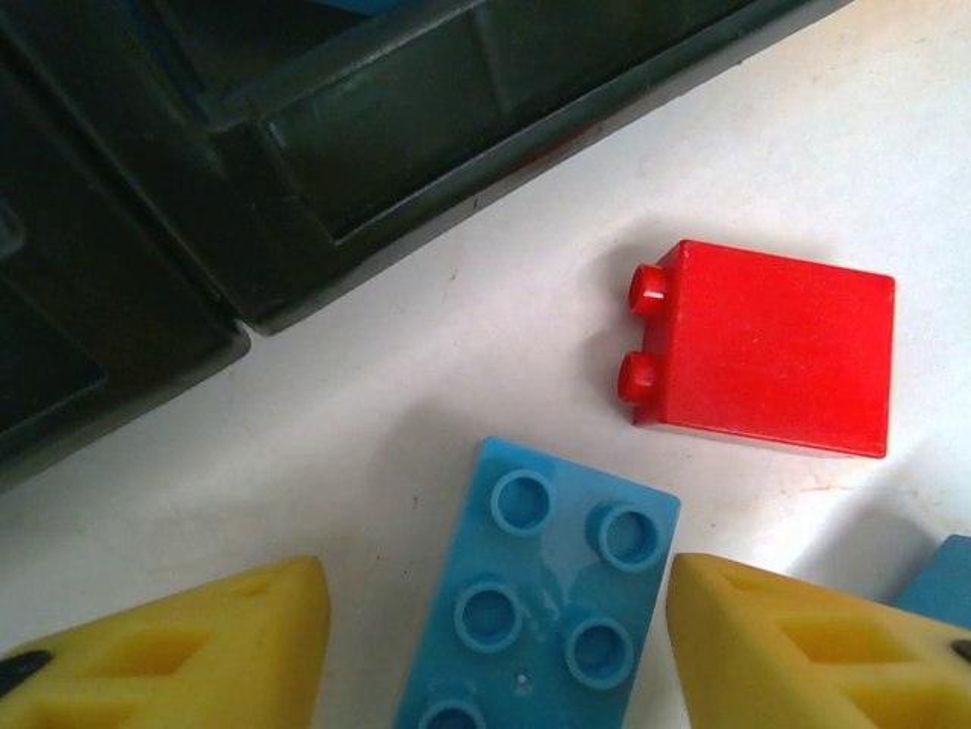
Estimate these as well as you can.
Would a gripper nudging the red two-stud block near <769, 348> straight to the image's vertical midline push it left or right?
left

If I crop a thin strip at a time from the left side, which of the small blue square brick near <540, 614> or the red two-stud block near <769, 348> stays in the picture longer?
the red two-stud block

